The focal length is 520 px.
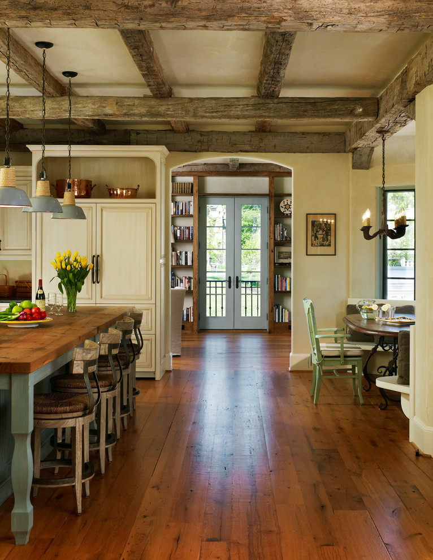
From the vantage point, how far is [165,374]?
21.0ft

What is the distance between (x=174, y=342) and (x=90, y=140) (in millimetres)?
2965

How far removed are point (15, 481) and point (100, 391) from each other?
2.69ft

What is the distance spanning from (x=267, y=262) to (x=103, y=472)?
7.01 m

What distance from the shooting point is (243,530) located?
2.67 m

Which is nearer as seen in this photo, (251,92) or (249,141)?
(251,92)

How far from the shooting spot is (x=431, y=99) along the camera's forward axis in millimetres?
3740

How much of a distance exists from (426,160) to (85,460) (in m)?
3.09

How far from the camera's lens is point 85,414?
287 cm

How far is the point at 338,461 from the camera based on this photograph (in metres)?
3.61

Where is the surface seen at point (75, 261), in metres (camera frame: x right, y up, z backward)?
(-1.24, 0.17, -4.62)

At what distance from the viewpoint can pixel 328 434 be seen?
421 centimetres

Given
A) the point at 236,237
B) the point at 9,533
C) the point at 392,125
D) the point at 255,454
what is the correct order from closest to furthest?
the point at 9,533
the point at 255,454
the point at 392,125
the point at 236,237

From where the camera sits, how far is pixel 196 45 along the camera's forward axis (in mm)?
4059

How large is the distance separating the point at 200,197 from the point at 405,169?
4279 millimetres

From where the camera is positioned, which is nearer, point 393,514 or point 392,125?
point 393,514

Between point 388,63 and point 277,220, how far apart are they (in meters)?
5.73

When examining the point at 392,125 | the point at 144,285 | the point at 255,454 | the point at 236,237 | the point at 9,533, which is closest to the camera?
the point at 9,533

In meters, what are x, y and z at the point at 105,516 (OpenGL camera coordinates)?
(-0.60, -1.27, -2.82)

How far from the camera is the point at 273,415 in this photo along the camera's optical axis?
4703 millimetres

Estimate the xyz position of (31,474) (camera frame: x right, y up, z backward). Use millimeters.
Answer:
(-925, -973, -2623)

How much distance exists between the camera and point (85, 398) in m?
2.95

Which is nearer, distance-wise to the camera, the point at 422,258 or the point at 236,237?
the point at 422,258
